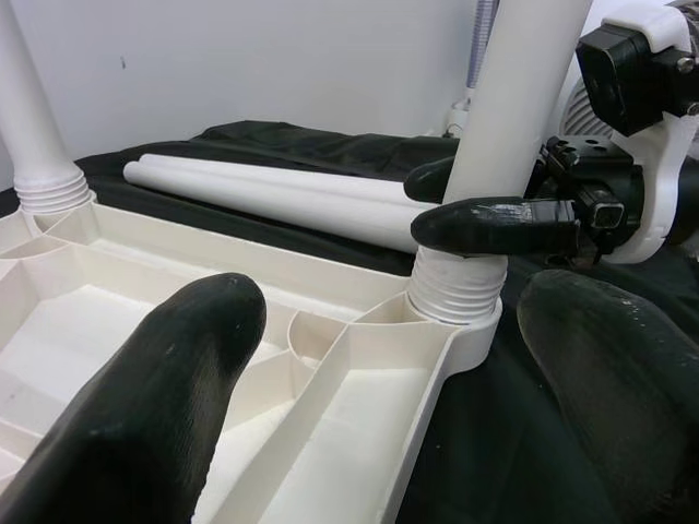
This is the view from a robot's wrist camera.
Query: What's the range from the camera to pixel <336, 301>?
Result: Approximately 321 mm.
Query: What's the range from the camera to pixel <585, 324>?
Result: Approximately 79 mm.
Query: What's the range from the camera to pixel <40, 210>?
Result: Approximately 363 mm.
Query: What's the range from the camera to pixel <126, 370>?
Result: Approximately 61 mm.
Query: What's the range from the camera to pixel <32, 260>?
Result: Approximately 328 mm.
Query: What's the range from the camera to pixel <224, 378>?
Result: Approximately 80 mm.
